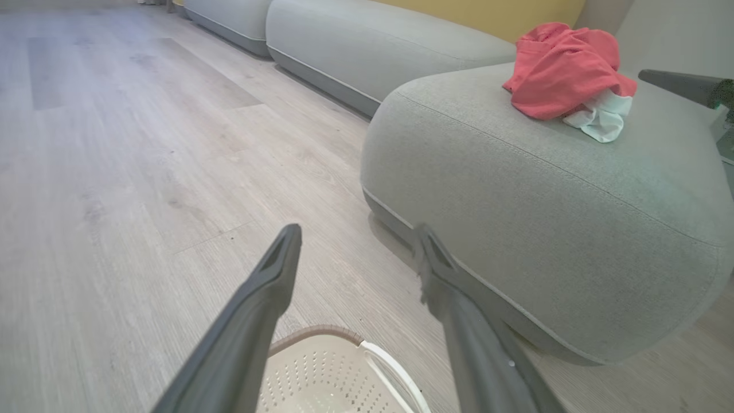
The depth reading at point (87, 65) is 129.1 cm.
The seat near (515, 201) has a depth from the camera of 41.2 cm.
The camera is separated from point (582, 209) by 35.9 cm.
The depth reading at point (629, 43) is 122.8 cm.
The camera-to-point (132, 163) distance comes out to 78.9 cm.
